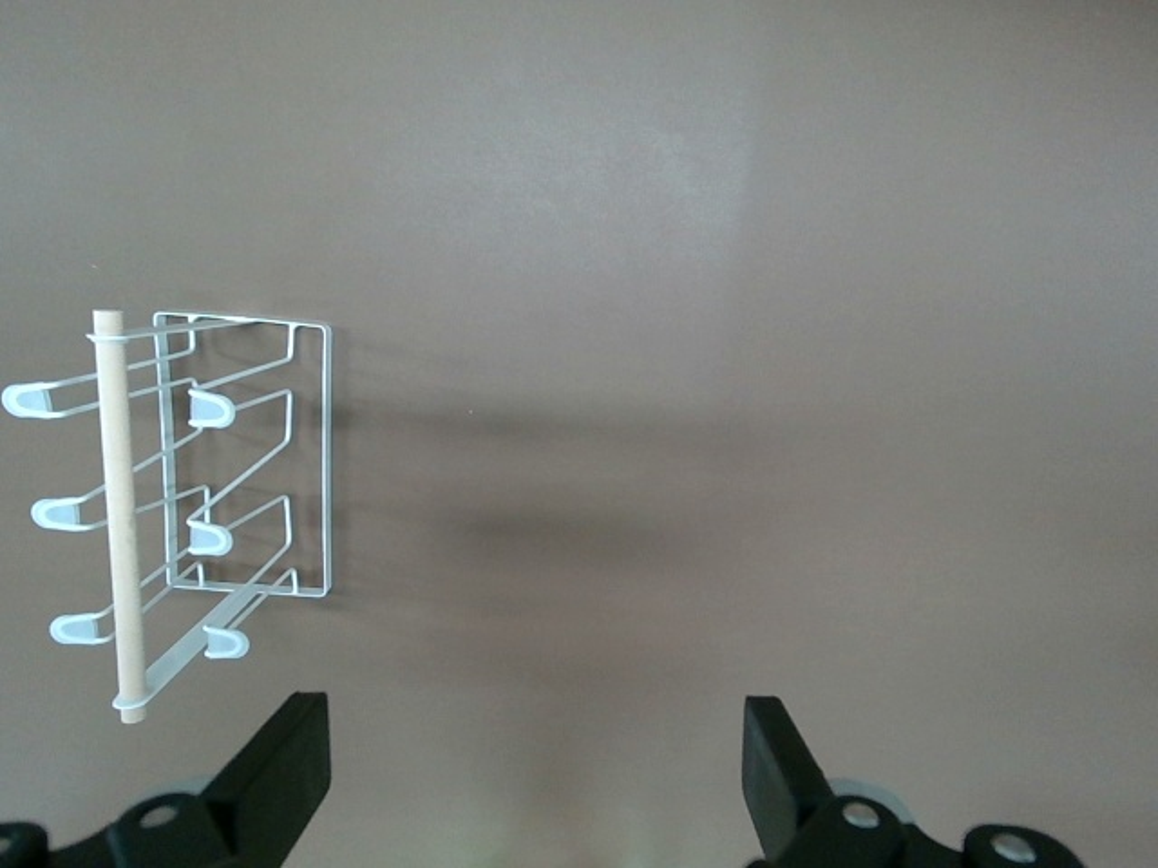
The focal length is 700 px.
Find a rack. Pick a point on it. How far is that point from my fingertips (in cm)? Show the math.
Where the fingertips would meet: at (540, 706), depth ≈ 16.4 cm
Rack: at (214, 505), depth ≈ 57.6 cm
Ahead = object depth - fingertip depth = 57.6 - 16.4 = 41.2 cm
Right of the fingertips ≈ -29.6 cm
Down from the fingertips ≈ -1.0 cm
Straight-line distance = sqrt(ahead^2 + right^2 + down^2) = sqrt(41.2^2 + (-29.6)^2 + (-1.0)^2) = 50.7 cm
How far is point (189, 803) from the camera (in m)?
0.108
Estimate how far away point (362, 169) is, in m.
0.515
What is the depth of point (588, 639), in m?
0.610
